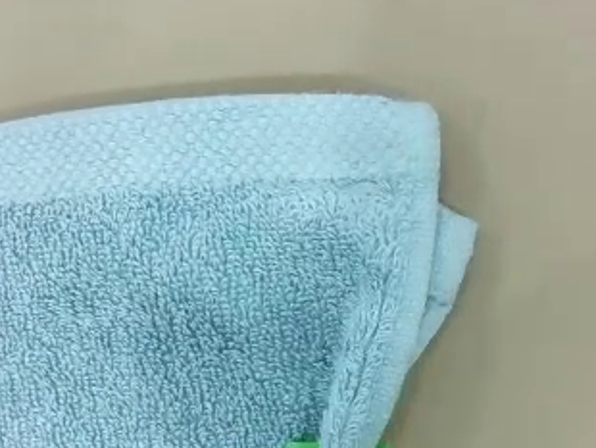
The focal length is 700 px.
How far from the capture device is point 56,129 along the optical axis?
14.5cm

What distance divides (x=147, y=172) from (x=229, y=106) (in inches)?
0.84

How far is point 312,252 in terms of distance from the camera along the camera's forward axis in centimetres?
13.3

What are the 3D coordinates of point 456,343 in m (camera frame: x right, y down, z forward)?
(0.034, 0.025, 0.145)

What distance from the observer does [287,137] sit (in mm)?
134

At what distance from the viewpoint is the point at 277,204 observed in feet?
0.434

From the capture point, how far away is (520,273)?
0.141m

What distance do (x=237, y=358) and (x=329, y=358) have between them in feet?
0.061

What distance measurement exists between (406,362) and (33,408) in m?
0.083

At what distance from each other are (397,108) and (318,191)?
0.023 m

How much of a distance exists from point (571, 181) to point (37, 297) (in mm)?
117

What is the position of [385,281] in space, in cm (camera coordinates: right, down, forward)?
(1.6, 1.1, 13.0)

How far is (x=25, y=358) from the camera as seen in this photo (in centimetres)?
14.5

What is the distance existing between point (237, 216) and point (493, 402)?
0.069 m

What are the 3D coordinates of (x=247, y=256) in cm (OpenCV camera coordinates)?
(-1.0, 0.6, 13.5)

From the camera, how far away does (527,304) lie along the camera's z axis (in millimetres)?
142

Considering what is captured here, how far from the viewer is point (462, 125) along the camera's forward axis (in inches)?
5.44

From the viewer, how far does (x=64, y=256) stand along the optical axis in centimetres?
14.3
